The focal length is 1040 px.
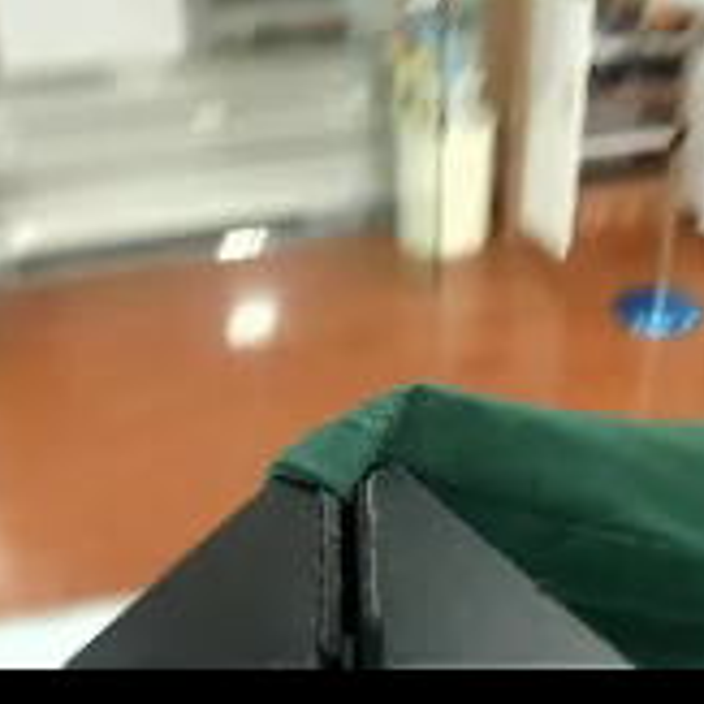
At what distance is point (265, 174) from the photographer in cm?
156.4

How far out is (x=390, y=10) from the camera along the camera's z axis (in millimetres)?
1483

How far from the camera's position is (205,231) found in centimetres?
157.7

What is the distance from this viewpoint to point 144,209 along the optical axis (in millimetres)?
1533

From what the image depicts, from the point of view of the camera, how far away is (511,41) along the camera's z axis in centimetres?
155.1

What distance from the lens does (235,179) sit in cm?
155.5
